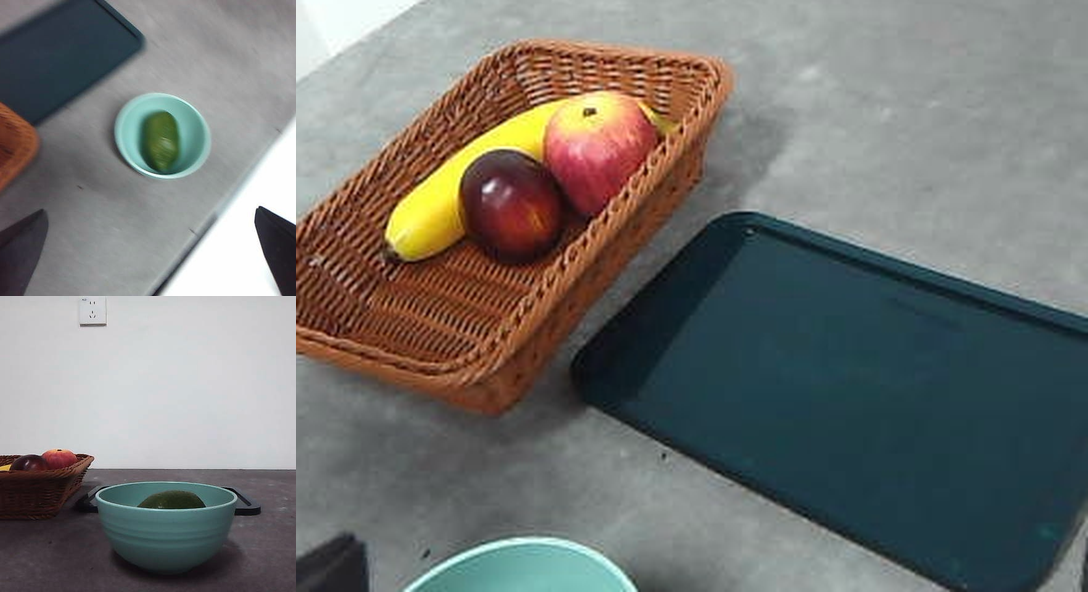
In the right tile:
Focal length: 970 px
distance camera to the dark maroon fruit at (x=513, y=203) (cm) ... 57.1
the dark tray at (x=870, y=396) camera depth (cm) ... 47.8
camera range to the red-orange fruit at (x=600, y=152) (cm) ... 57.3
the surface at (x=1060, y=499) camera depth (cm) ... 41.3
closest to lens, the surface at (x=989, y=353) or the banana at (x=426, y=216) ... surface at (x=989, y=353)
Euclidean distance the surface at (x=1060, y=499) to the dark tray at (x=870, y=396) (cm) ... 10.3
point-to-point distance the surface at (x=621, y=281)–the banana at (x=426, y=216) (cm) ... 12.5
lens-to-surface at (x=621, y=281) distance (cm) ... 58.5
